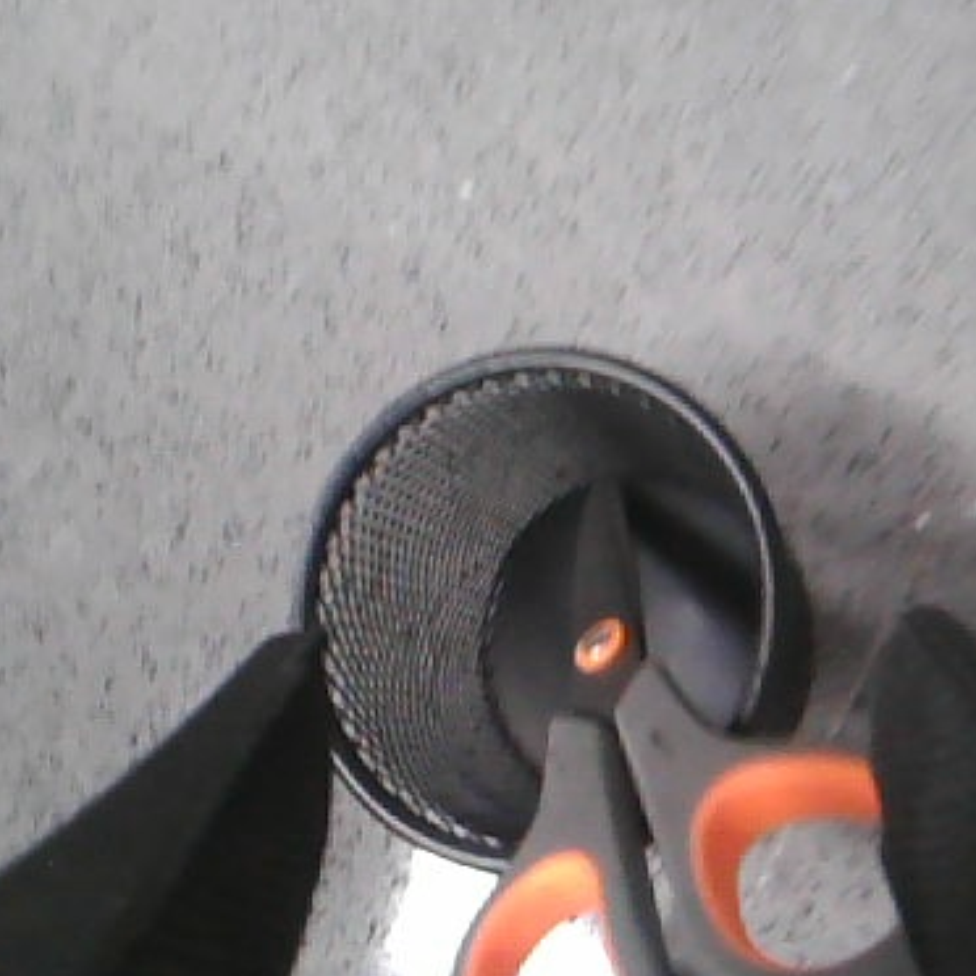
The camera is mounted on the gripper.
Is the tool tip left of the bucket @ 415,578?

no

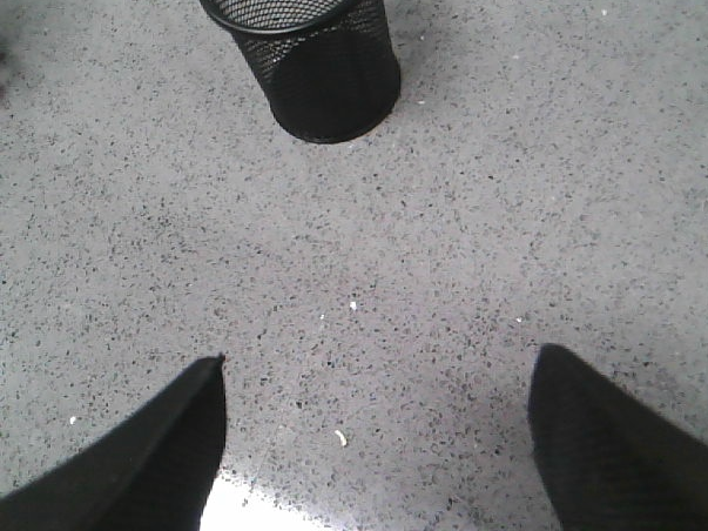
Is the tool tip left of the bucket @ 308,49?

no

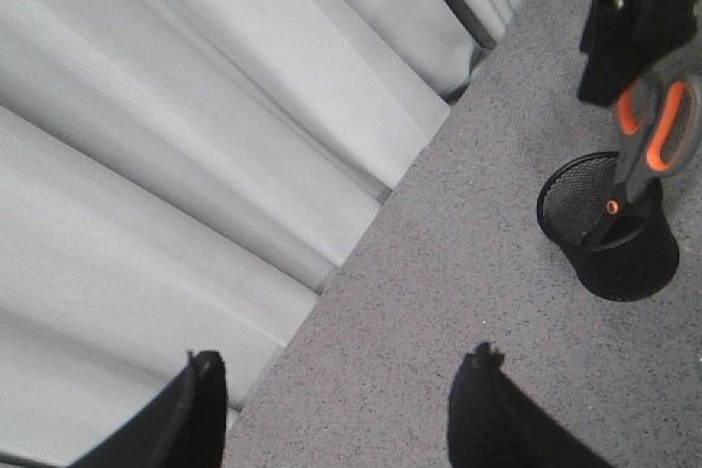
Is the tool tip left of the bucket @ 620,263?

yes

